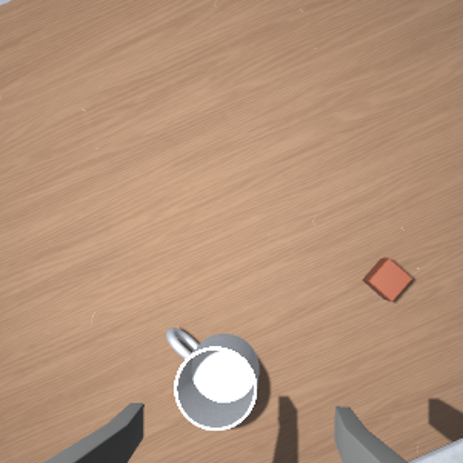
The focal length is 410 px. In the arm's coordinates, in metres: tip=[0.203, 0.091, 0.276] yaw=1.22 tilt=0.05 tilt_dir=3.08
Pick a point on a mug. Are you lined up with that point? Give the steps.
Mug: pixel (214, 379)
Where the gripper would land: (260, 315)
Offset right in the picture ≈ -0.054 m
Offset up in the picture ≈ -0.077 m
Picture right, in the arm's axes = (cos(yaw), sin(yaw)) = (cos(1.22), sin(1.22)) = (0.344, 0.939)
Picture up, in the arm's axes = (-sin(yaw), cos(yaw)) = (-0.939, 0.344)
Move = offset right × picture right + offset up × picture up = -0.054 × (0.344, 0.939) + (-0.077) × (-0.939, 0.344) = (0.054, -0.077) m
Goal = tip + move = (0.203, 0.091) + (0.054, -0.077) = (0.257, 0.014) m
Distance to move = √(0.054² + (-0.077)²) = 0.094 m
Lined up (within 0.02 m)? 0.094 ≥ 0.02, so no
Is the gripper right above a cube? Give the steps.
Cube: pixel (386, 279)
Where the gripper would land: (260, 315)
Offset right in the picture ≈ 0.142 m
Offset up in the picture ≈ 0.048 m
Picture right, in the arm's axes = (cos(yaw), sin(yaw)) = (cos(1.22), sin(1.22)) = (0.344, 0.939)
Picture up, in the arm's axes = (-sin(yaw), cos(yaw)) = (-0.939, 0.344)
Move = offset right × picture right + offset up × picture up = 0.142 × (0.344, 0.939) + 0.048 × (-0.939, 0.344) = (0.004, 0.150) m
Goal = tip + move = (0.203, 0.091) + (0.004, 0.150) = (0.207, 0.241) m
Distance to move = √(0.004² + 0.150²) = 0.150 m
Lined up (within 0.02 m)? 0.150 ≥ 0.02, so no
